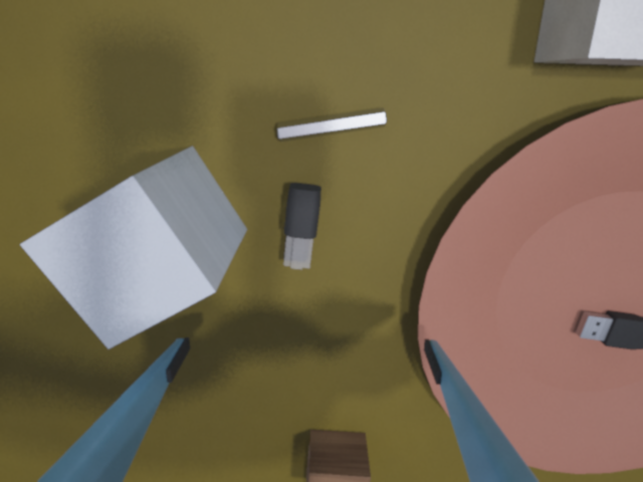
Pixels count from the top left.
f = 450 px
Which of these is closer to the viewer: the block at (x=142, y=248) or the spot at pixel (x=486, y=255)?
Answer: the block at (x=142, y=248)
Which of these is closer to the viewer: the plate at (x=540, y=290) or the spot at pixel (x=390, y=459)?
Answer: the plate at (x=540, y=290)
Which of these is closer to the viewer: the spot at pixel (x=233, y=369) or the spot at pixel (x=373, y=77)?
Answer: the spot at pixel (x=373, y=77)
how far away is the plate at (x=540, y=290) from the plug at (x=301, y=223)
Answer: 11.7cm
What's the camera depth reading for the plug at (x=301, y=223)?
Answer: 18.8cm
